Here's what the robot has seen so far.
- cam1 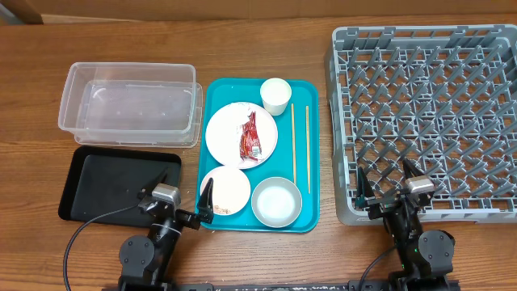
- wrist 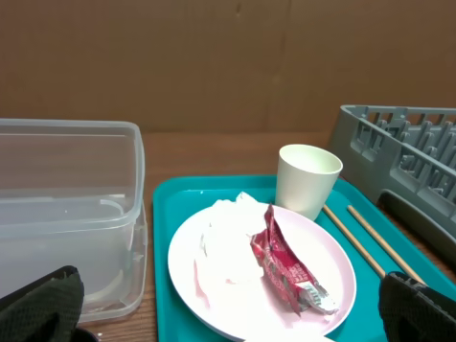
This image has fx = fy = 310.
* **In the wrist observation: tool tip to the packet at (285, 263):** 22.8 cm
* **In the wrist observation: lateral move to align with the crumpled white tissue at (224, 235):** left 0.9 cm
